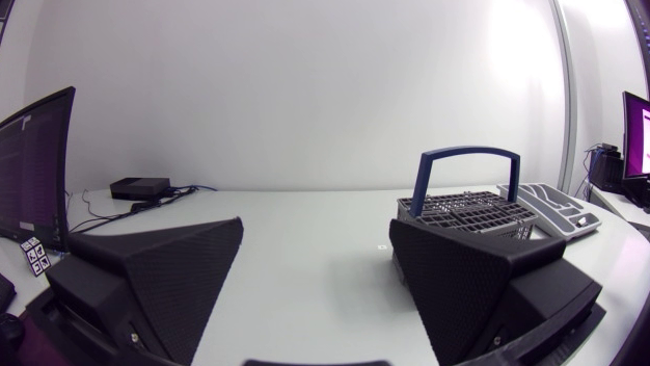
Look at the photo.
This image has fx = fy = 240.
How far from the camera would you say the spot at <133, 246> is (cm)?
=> I'd estimate 4.8 cm.
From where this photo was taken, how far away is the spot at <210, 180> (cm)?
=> About 78.8 cm.
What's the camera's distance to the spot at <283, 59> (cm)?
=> The camera is 68.6 cm from the spot at <283, 59>.
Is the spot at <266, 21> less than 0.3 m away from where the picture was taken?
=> No.
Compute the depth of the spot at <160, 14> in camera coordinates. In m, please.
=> About 0.574 m from the camera.
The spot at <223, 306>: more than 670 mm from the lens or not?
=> No.
